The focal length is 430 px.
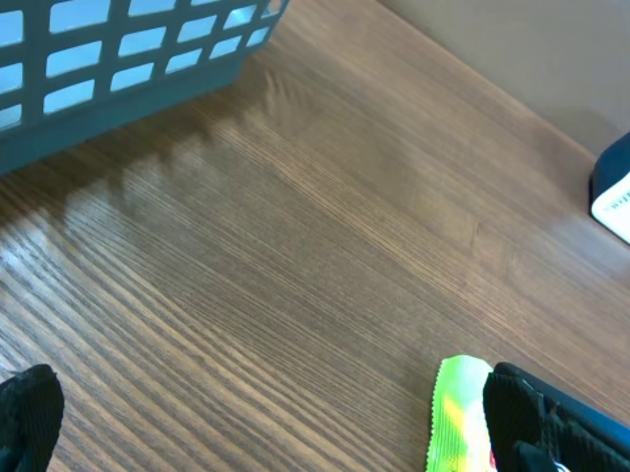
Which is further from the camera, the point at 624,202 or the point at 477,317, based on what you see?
the point at 624,202

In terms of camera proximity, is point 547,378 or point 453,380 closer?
point 453,380

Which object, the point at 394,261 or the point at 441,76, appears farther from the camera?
the point at 441,76

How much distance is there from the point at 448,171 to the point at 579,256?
0.150m

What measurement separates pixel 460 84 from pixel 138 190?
0.420 metres

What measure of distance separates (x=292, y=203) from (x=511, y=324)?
18.3 centimetres

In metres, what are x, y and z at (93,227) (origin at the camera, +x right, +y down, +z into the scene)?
(-0.118, -0.005, 0.217)

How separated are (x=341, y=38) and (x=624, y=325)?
0.379m

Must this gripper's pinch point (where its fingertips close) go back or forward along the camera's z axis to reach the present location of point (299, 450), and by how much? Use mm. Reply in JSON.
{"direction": "forward", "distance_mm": 110}

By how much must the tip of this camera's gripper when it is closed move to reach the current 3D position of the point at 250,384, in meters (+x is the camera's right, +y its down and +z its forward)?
(-0.023, 0.041, 0.116)

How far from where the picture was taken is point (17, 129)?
0.586 ft

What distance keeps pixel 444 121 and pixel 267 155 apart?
0.758ft

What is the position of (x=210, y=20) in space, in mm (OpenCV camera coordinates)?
(-57, -117, 225)

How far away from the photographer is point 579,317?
366 millimetres

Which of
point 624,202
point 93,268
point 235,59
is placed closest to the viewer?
point 93,268

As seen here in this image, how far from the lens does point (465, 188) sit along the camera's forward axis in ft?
1.312

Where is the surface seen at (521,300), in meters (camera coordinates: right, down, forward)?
(0.159, 0.050, 0.344)

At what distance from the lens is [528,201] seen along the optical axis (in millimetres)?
437

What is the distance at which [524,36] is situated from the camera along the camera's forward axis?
1.751 ft

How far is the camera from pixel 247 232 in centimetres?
26.0

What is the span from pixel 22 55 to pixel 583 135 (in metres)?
0.627

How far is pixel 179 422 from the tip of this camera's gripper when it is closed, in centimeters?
11.7

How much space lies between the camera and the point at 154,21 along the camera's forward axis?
192 mm

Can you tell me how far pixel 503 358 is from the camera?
30.1cm

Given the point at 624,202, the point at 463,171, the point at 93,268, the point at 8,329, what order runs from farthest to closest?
the point at 624,202 > the point at 463,171 > the point at 93,268 > the point at 8,329

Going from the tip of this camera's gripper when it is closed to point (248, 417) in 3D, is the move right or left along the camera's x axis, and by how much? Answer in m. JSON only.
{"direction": "left", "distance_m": 0.022}

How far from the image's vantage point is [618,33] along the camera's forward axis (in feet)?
1.643
